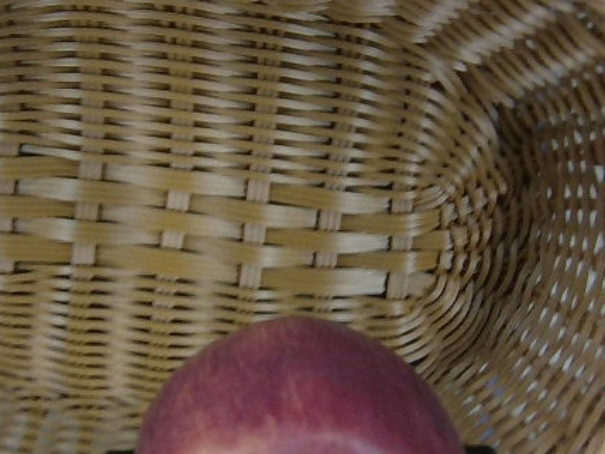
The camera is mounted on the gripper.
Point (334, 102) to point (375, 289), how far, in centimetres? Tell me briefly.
Just about 8.1 cm.

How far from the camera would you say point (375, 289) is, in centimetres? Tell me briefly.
Close to 28.1 cm.

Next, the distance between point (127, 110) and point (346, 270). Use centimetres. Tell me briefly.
approx 10.9 cm

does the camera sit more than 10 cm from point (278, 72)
yes

